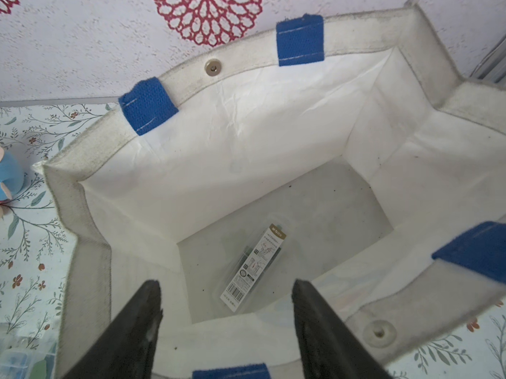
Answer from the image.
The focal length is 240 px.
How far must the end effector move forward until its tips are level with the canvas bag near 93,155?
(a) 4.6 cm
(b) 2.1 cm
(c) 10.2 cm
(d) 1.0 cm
(c) 10.2 cm
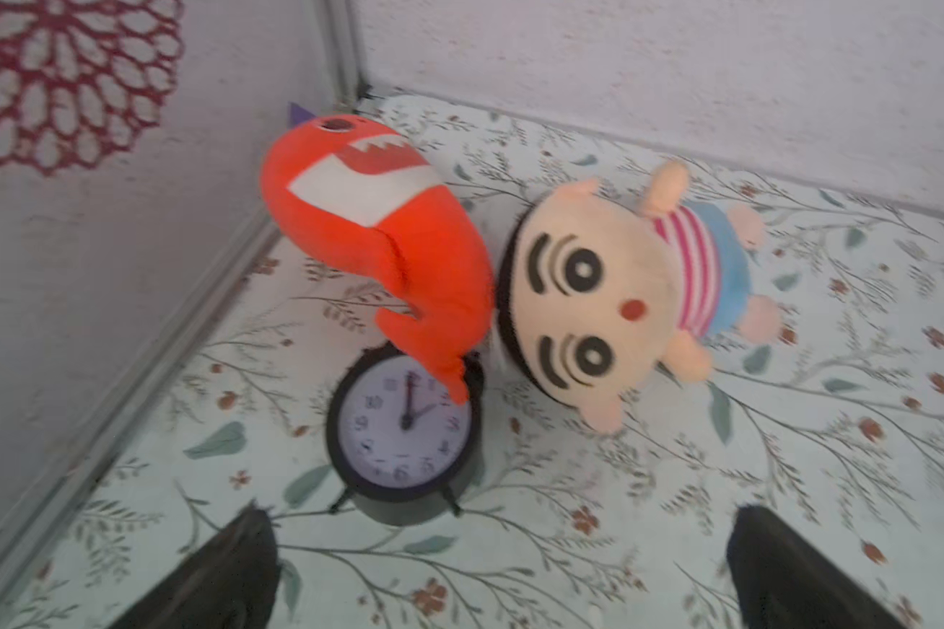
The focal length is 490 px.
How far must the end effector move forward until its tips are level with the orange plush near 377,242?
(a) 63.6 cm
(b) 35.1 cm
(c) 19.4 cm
(c) 19.4 cm
